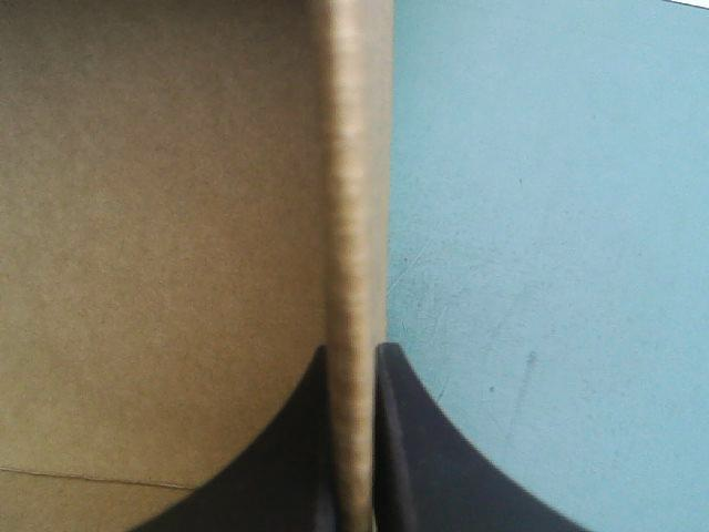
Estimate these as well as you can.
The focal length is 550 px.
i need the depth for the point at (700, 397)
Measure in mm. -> 391 mm
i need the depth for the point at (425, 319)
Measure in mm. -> 422 mm
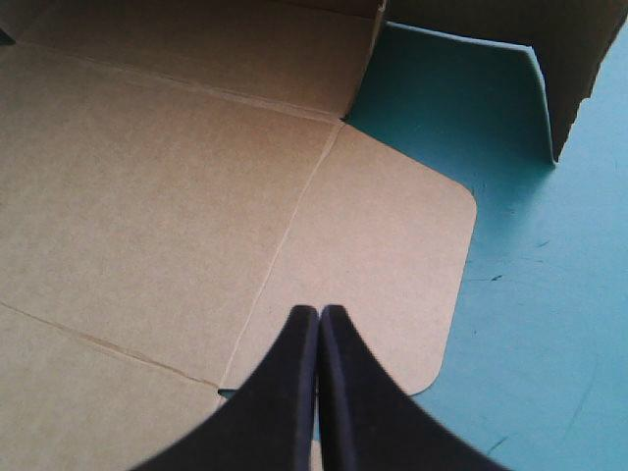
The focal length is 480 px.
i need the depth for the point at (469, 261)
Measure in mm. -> 261 mm
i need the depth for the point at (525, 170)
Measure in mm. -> 285 mm
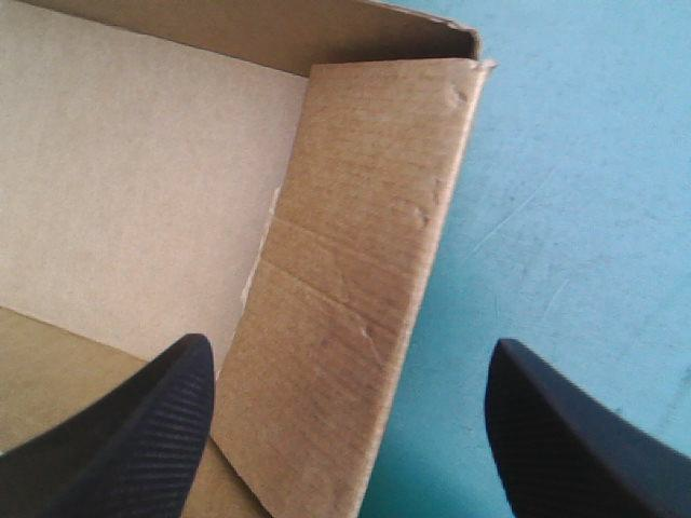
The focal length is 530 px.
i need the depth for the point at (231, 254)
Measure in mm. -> 288 mm
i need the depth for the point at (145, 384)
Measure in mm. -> 94 mm
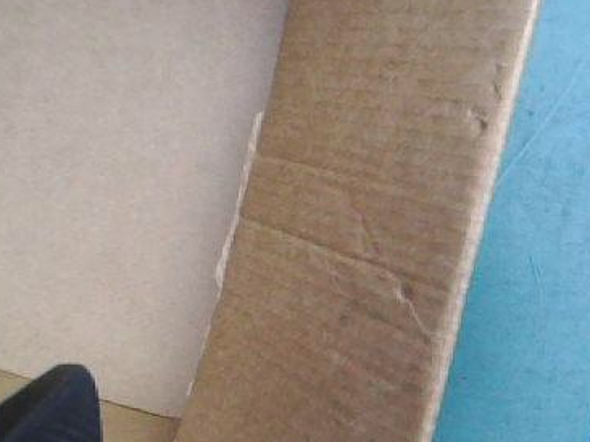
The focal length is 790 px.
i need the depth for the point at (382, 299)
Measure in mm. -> 200 mm
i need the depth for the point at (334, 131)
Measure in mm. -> 226 mm
